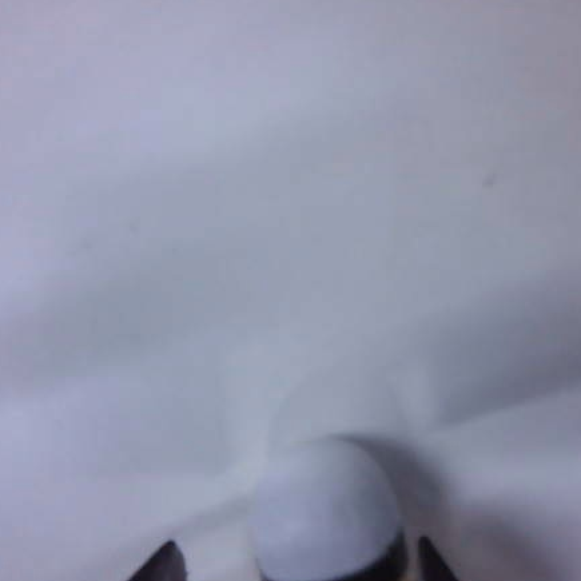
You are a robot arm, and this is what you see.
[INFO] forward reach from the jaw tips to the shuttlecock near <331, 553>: 0.8 cm
